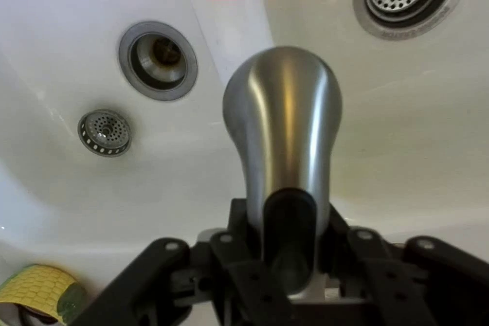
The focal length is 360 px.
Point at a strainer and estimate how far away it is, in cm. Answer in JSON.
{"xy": [103, 132], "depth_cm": 56.8}
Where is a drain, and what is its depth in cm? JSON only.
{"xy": [157, 61], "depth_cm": 49.7}
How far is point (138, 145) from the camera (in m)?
0.58
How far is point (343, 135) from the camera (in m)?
0.47
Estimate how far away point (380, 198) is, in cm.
37.1
